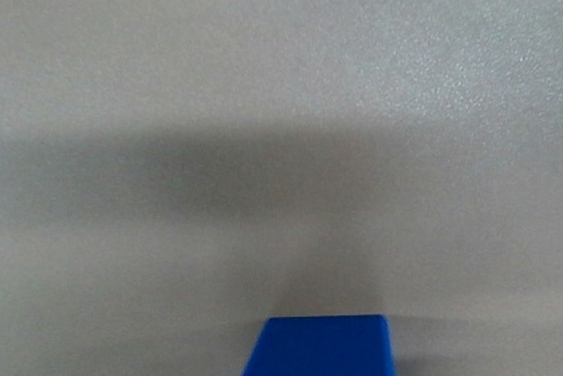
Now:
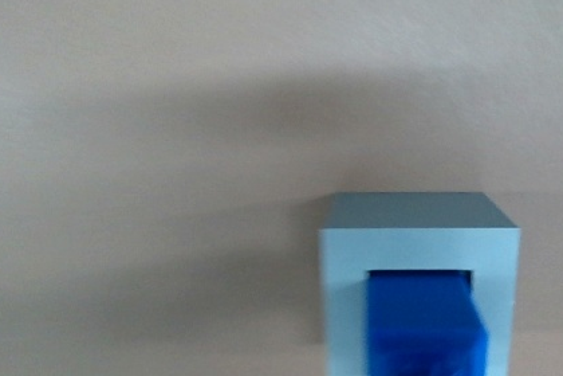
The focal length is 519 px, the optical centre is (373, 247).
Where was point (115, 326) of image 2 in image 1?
[306, 248]
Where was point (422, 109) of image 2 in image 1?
out of view
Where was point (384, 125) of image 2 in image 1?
out of view
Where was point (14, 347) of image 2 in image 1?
[105, 286]
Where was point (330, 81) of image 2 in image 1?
out of view
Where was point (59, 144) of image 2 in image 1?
out of view
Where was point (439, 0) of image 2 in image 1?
out of view
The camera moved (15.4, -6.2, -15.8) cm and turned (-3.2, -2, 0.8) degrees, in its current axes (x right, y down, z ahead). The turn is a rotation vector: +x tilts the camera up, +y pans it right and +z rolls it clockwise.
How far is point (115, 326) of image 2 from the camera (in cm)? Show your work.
In image 1: (306, 248)
Lens distortion: small
Without the rotation = (306, 248) rotated by (3.2, 2, -0.8) degrees = (324, 220)
Shift in x = 324 − 115 = 209 px
Pixels from centre = 324 − 373 = -49 px
Depth = (focal length × move right − pixels from centre × move ahead) ÷ shift = (519 × 15.4 − (-49) × (-15.8)) ÷ 209 = (7992.6 − 774.2) ÷ 209 = 7218.4 ÷ 209 = 34.5 cm
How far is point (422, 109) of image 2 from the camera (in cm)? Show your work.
In image 1: out of view, so can't triangulate
Depth ≈ 30.1 cm
